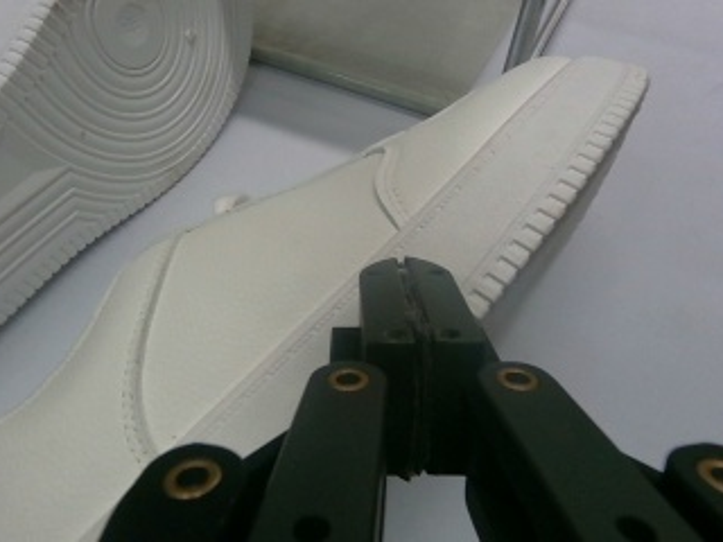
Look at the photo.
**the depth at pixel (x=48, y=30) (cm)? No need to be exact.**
The camera is 18 cm from pixel (x=48, y=30).

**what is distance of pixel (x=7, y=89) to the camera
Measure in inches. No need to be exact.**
Looks like 7 in.

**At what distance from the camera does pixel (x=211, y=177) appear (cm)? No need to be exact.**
About 27 cm.

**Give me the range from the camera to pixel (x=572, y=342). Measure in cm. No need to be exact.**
The depth is 21 cm.

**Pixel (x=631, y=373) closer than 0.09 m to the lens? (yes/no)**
No.

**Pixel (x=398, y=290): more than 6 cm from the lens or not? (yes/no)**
Yes.

